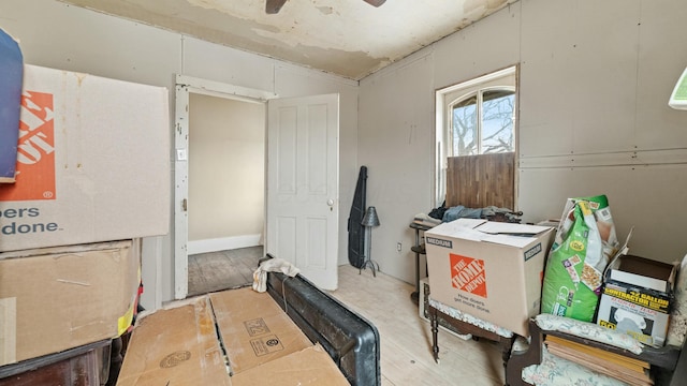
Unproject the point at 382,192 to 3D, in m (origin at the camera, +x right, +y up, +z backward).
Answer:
(0.52, 0.01, -3.57)

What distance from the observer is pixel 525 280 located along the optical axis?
132 centimetres

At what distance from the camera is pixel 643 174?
1655 mm

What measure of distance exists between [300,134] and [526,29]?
7.42ft

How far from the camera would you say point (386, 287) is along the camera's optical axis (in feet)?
10.2

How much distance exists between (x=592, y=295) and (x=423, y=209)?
6.02 ft

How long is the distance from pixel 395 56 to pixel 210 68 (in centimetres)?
207

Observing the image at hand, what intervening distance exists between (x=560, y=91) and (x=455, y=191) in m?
1.16

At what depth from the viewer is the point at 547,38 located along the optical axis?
6.68 feet

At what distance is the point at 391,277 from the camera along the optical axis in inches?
134

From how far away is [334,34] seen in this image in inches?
107

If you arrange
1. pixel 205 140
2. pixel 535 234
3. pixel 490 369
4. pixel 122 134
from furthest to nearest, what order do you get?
pixel 205 140 > pixel 490 369 > pixel 535 234 > pixel 122 134

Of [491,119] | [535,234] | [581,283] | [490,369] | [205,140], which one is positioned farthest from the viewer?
[205,140]

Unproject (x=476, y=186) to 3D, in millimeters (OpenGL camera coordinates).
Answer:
(1271, 67, -2590)

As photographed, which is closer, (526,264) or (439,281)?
(526,264)

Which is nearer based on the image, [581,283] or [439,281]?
[581,283]

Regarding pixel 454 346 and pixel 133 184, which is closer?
pixel 133 184

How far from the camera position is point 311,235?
3084 mm

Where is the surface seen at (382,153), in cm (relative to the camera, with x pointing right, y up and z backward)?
(52, 52, -356)

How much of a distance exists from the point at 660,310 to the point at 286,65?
361 cm

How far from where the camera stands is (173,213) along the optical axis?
2.65 metres

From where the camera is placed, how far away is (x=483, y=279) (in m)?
1.44

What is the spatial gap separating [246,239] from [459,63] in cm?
416
